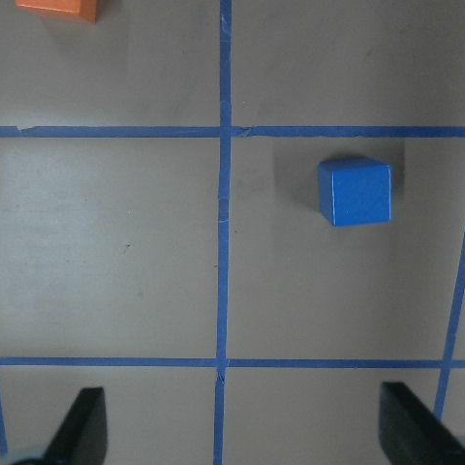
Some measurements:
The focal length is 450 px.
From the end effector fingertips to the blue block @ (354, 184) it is 26 centimeters.
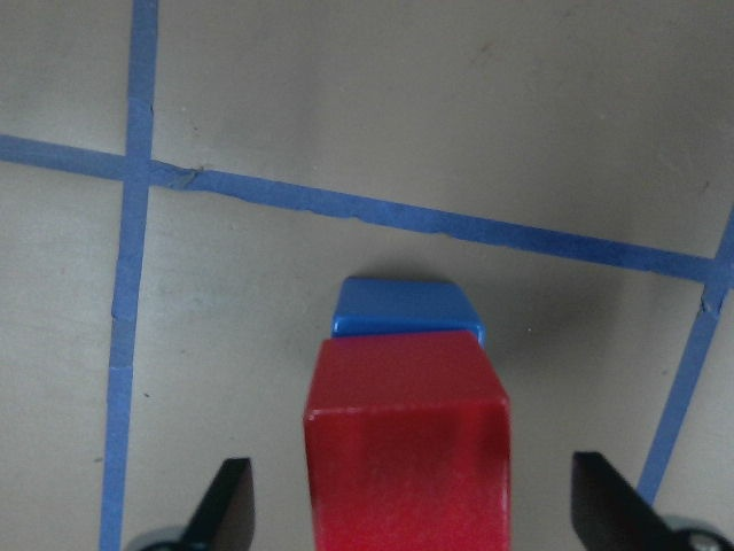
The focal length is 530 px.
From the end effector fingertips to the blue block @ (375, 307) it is 5 centimeters.
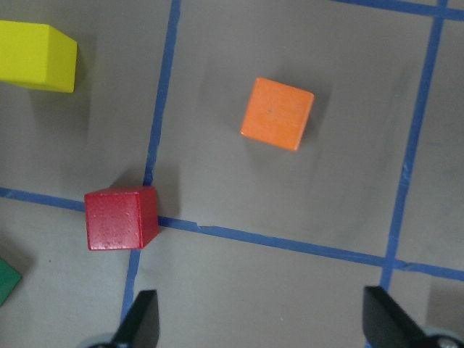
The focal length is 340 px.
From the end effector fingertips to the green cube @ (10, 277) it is 30 centimeters.
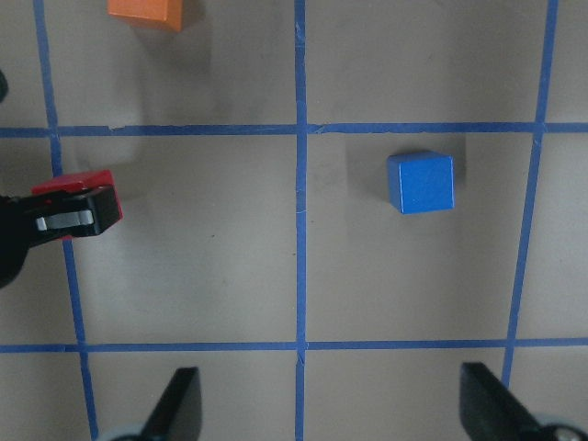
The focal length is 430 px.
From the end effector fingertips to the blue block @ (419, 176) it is 27 centimeters.
